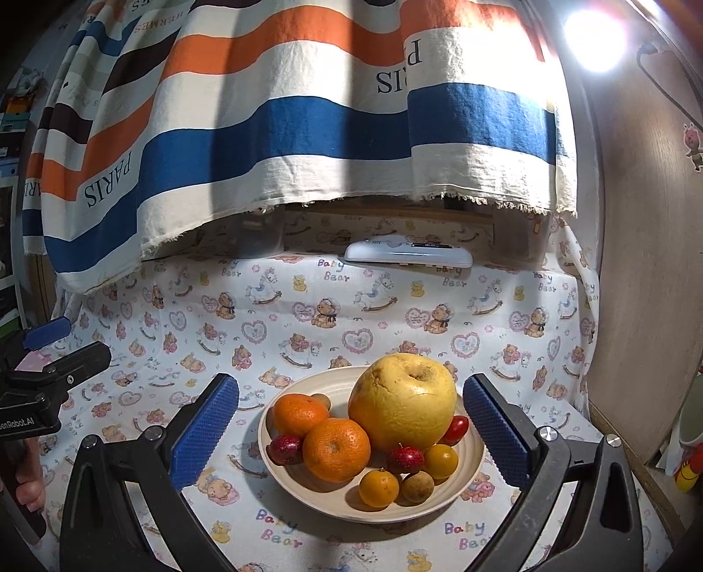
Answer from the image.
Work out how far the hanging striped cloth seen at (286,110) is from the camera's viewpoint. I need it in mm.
Approximately 206 millimetres

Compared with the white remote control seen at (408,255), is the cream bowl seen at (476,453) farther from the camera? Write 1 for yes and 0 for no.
0

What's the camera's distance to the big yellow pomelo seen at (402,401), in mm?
Approximately 179 millimetres

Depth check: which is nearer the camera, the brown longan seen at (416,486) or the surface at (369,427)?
The brown longan seen at (416,486)

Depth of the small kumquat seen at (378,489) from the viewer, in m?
Approximately 0.145 metres

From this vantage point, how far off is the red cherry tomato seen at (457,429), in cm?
Approximately 20.5 centimetres

